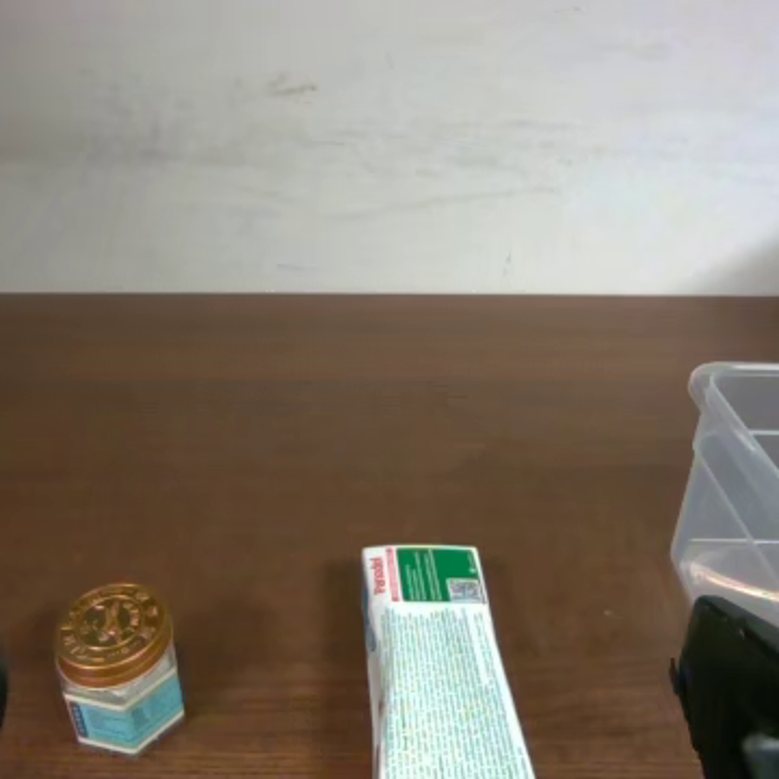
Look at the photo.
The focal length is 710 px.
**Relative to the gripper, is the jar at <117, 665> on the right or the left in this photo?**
left

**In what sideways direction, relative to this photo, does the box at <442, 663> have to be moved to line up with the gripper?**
left

